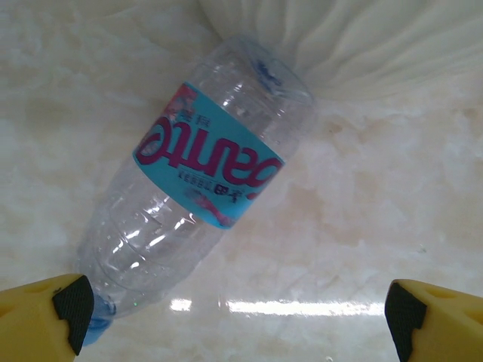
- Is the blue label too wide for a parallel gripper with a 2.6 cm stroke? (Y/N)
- Y
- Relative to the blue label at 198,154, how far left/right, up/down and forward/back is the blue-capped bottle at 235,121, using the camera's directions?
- right by 1.7 cm, up by 1.5 cm, back by 0.2 cm
